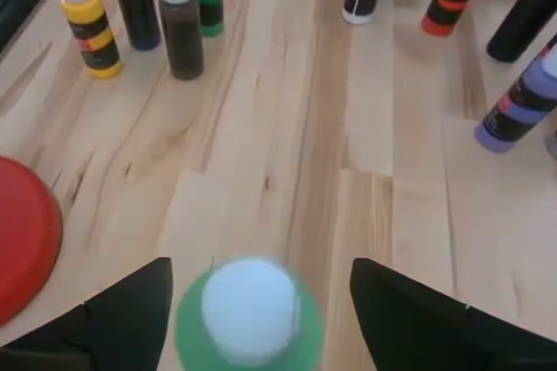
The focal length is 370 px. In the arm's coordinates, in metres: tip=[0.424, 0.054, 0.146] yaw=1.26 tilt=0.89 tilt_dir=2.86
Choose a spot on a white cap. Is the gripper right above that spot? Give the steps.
White cap: pixel (249, 292)
Spot straight below the gripper: (269, 272)
Gap right in the image ≈ -0.006 m
Gap up in the image ≈ -0.007 m
Image right, in the arm's axes = (cos(yaw), sin(yaw)) = (cos(1.26), sin(1.26)) = (0.306, 0.952)
Image up, in the arm's axes = (-sin(yaw), cos(yaw)) = (-0.952, 0.306)
Move = gap right × image right + gap up × image up = -0.006 × (0.306, 0.952) + (-0.007) × (-0.952, 0.306) = (0.005, -0.008) m
New position = tip + move = (0.424, 0.054) + (0.005, -0.008) = (0.429, 0.046) m
Distance to move = √(0.005² + (-0.008)²) = 0.009 m
Lined up (within 0.02 m)? 0.009 < 0.02, so yes
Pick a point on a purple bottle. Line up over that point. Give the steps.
Purple bottle: pixel (549, 81)
Spot straight below the gripper: (269, 272)
Gap right in the image ≈ 0.209 m
Gap up in the image ≈ 0.171 m
Image right, in the arm's axes = (cos(yaw), sin(yaw)) = (cos(1.26), sin(1.26)) = (0.306, 0.952)
Image up, in the arm's axes = (-sin(yaw), cos(yaw)) = (-0.952, 0.306)
Move = gap right × image right + gap up × image up = 0.209 × (0.306, 0.952) + 0.171 × (-0.952, 0.306) = (-0.099, 0.251) m
New position = tip + move = (0.424, 0.054) + (-0.099, 0.251) = (0.325, 0.305) m
Distance to move = √((-0.099)² + 0.251²) = 0.270 m
Lined up before the move (within 0.02 m)? 0.270 ≥ 0.02, so no
